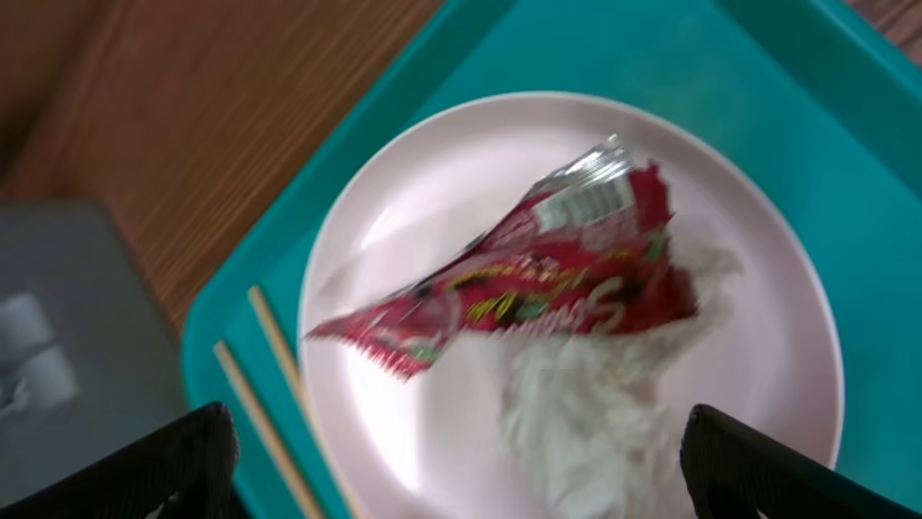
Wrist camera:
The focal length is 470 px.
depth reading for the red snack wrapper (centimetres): 14.2
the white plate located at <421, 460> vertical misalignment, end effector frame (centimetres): down: 9.0
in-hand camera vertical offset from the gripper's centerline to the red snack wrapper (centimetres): up: 0.8
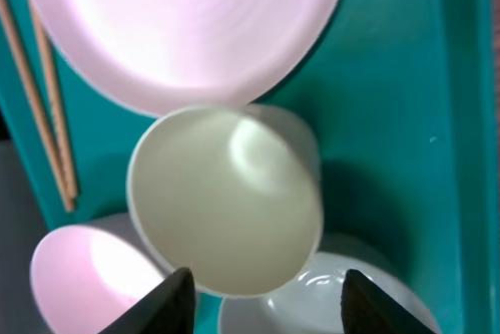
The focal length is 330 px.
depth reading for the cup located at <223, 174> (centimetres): 18.7
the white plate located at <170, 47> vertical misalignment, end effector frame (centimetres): up: 5.6
